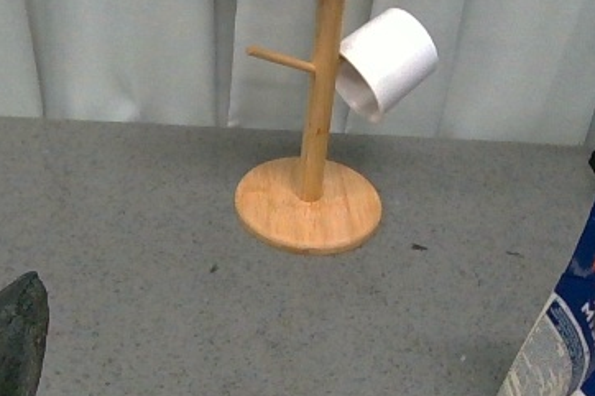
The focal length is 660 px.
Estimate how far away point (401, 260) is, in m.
0.539
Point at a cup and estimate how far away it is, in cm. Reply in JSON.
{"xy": [390, 53], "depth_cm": 50.4}
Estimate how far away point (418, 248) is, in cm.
55.2
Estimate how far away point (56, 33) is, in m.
0.654
